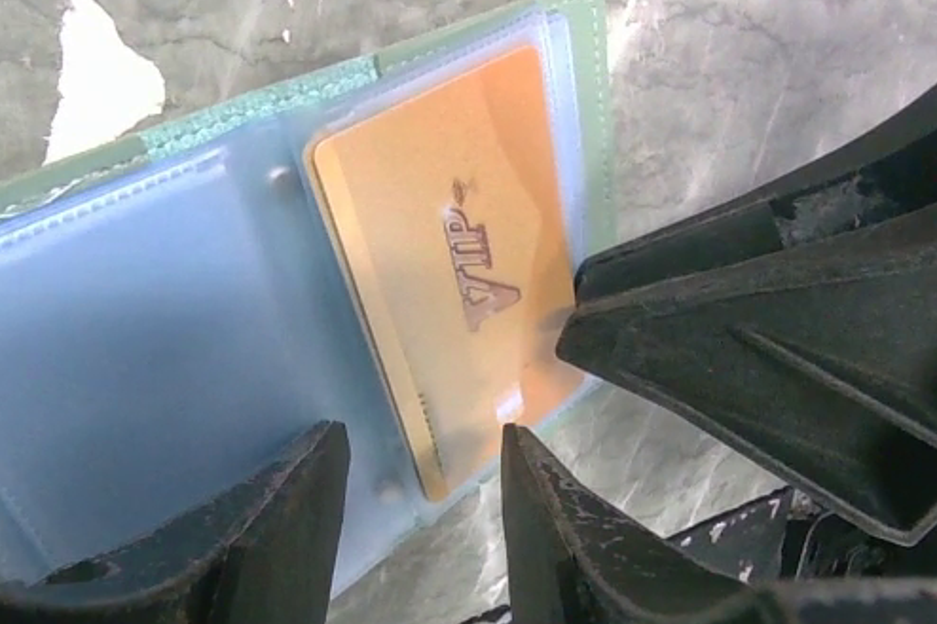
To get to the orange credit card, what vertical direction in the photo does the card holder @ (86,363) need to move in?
Up
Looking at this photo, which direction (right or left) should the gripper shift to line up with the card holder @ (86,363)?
Left
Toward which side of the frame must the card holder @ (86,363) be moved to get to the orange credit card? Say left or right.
Right
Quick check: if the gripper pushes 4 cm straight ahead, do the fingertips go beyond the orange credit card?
Yes
